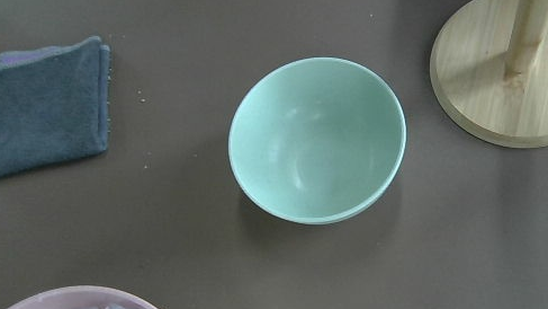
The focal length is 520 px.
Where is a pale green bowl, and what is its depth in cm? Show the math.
Position in the image: (316, 143)
Edges: (236, 113), (397, 167)
Apparent size = √((397 − 236)² + (167 − 113)²) = 170 px
Actual size ≈ 13.3 cm
Distance = focal length × actual size / apparent size = 520 × 13.3 / 170 = 40.7 cm
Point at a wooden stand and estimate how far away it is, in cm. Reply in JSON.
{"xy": [523, 62], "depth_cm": 41.9}
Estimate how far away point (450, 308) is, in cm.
38.9
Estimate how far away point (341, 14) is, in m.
0.492
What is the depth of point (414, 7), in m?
0.483
